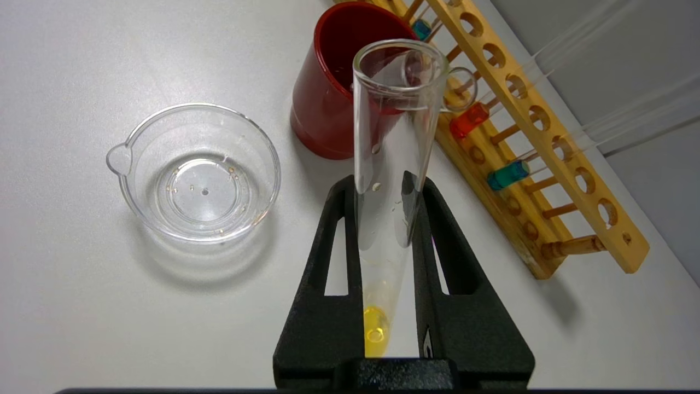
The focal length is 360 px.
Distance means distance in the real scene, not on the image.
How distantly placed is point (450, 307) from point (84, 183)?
0.23 metres

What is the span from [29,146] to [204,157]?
0.319 ft

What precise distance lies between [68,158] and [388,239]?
0.20m

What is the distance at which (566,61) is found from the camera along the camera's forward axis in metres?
0.42

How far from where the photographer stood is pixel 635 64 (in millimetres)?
375

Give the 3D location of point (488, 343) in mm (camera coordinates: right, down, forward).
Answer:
(39, 41, 102)

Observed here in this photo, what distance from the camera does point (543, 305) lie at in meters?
0.33

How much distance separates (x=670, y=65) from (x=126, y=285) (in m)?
0.51

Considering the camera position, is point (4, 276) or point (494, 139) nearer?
point (4, 276)

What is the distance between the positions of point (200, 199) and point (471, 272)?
18.6 centimetres

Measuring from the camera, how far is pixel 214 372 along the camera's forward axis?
0.700ft

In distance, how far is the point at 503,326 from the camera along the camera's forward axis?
0.351 ft

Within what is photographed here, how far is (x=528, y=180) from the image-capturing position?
1.159 ft

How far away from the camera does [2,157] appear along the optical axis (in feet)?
0.67

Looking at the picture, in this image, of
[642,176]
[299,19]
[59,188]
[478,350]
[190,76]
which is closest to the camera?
[478,350]

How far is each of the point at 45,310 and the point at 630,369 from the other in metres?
0.48

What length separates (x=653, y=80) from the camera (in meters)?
0.37

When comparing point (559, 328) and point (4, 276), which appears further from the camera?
point (559, 328)

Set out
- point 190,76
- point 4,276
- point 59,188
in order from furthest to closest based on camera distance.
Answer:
point 190,76 → point 59,188 → point 4,276

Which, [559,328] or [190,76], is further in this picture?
[559,328]

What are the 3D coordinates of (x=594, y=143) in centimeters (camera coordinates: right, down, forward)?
(30.3, -7.2, 44.2)

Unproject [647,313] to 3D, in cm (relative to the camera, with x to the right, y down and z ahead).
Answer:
(32.5, 12.4, 38.8)

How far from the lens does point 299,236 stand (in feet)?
0.85
